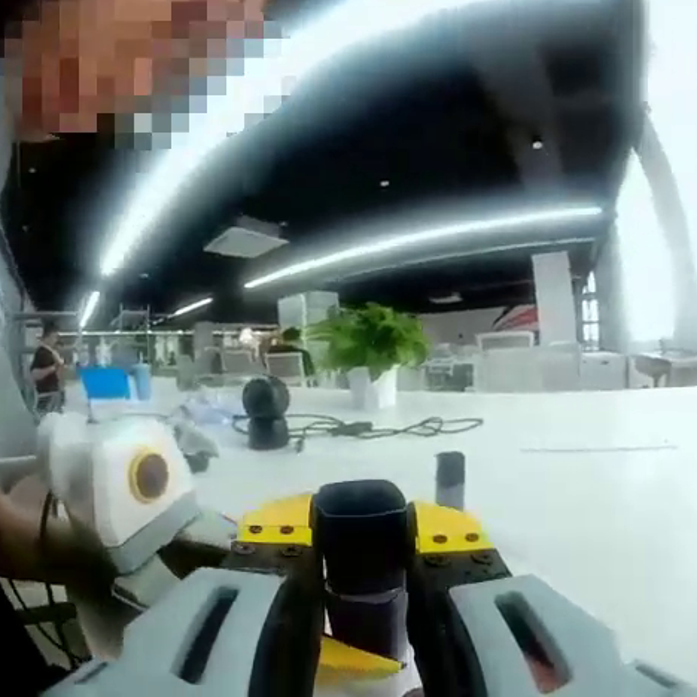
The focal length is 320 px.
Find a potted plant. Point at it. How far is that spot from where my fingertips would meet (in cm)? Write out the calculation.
Where the fingertips would meet: pixel (402, 478), depth: about 12.8 cm
Potted plant: pixel (370, 338), depth: about 89.8 cm
Ahead = object depth - fingertip depth = 89.8 - 12.8 = 77.0 cm
Right of the fingertips: about -3.0 cm
Down from the fingertips: about -8.7 cm
Straight-line distance = sqrt(ahead^2 + right^2 + down^2) = sqrt(77.0^2 + (-3.0)^2 + (-8.7)^2) = 77.5 cm
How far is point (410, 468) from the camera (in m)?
0.454
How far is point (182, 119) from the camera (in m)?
1.641
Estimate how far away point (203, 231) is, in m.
3.556
